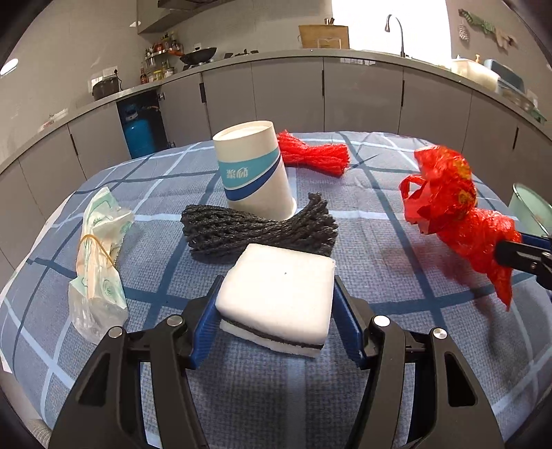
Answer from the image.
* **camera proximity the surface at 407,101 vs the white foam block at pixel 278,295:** the white foam block at pixel 278,295
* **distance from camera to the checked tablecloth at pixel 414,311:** 4.7 inches
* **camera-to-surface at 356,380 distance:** 3.6 inches
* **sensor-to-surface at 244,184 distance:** 6.5 inches
